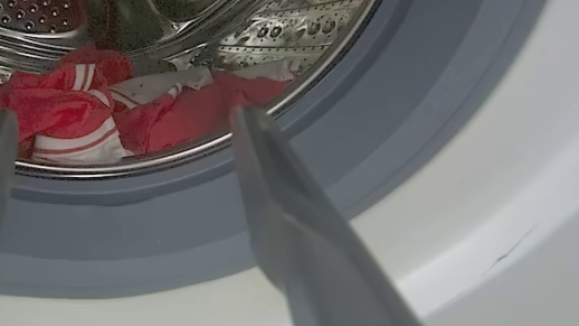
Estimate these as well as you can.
Subtracting the depth of the spot at (x=436, y=95) from that of the spot at (x=75, y=137) gives 0.089 meters.
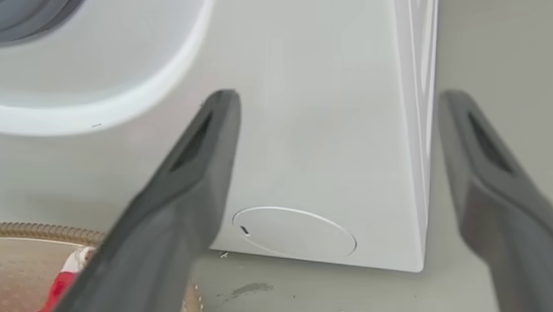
Subtracting the depth of the spot at (x=318, y=80) from that of the spot at (x=67, y=230) gives 0.177 meters.
